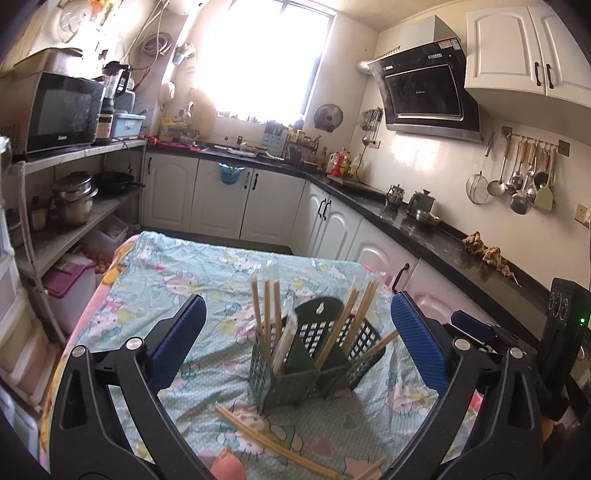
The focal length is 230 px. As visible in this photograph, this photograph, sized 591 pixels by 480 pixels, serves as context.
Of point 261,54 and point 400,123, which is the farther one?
point 261,54

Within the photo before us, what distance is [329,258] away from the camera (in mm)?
1258

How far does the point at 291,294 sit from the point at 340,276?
208 millimetres

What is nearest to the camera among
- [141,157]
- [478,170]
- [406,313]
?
[406,313]

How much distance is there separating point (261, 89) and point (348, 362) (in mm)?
2301

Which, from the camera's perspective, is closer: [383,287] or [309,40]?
[383,287]

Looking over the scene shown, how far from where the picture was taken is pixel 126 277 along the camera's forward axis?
39.6 cm

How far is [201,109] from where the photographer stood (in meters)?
1.710

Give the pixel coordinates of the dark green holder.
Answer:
(318, 358)

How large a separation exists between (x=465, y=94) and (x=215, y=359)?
4.737ft

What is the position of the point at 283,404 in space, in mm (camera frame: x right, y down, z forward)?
(-17, 241, 259)

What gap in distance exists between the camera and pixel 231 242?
1756mm

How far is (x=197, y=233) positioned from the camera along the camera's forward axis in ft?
5.496

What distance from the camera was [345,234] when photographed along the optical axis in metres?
1.129

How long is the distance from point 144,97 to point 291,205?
1555 millimetres

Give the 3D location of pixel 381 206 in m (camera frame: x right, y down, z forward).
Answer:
(0.452, -0.148, 1.125)

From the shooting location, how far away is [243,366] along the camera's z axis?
31.6 cm

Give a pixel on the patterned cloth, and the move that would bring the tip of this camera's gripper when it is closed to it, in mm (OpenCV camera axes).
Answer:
(185, 266), offset (-268, 40, 378)

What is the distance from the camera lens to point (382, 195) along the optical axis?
1362 mm
